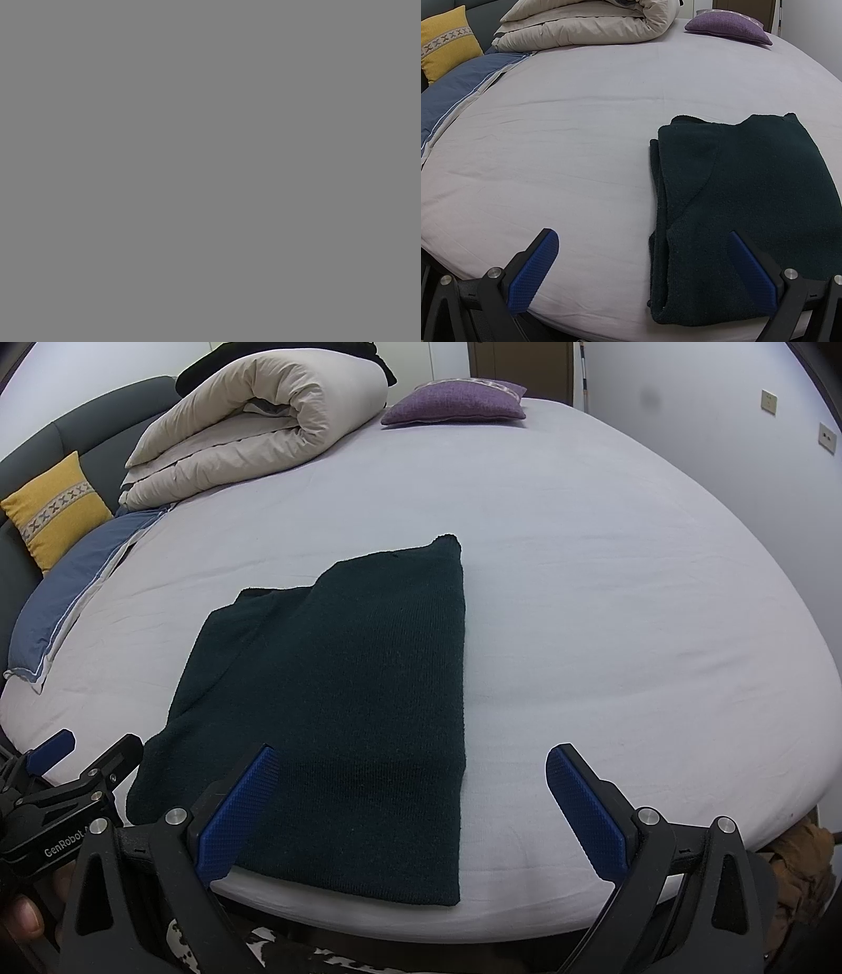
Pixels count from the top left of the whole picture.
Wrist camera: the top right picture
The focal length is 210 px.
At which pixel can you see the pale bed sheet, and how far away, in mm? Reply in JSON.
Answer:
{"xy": [574, 146], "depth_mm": 309}

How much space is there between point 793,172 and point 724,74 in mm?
384

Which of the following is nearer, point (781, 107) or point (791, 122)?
point (791, 122)

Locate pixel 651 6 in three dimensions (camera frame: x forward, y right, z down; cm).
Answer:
(56.6, 6.3, -59.7)

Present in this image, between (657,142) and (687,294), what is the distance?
0.206 m

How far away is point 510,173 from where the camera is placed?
280 mm

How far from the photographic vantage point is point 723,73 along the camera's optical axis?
0.463 meters

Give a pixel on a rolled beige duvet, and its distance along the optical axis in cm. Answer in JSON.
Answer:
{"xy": [594, 12], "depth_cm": 66.2}

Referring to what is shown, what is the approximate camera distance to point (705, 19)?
748 mm

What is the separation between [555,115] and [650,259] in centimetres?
32.0

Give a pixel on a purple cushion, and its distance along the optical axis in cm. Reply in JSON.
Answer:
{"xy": [727, 25], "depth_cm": 70.4}

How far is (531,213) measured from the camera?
233 millimetres

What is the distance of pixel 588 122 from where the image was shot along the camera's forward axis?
0.347m

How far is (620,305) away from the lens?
0.161 meters

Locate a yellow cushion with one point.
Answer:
(444,41)

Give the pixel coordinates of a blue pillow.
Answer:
[447,108]

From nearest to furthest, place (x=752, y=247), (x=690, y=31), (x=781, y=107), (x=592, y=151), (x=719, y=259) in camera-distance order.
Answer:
(x=752, y=247), (x=719, y=259), (x=592, y=151), (x=781, y=107), (x=690, y=31)

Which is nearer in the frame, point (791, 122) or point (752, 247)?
point (752, 247)

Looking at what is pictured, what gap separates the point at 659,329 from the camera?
0.143 metres

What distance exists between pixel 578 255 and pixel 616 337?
0.094 meters

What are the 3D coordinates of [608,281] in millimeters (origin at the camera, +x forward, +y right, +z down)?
(178, -24, 107)

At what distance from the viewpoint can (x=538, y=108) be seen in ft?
1.330

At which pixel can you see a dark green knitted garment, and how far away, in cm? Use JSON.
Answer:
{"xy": [747, 212], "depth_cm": 18.0}
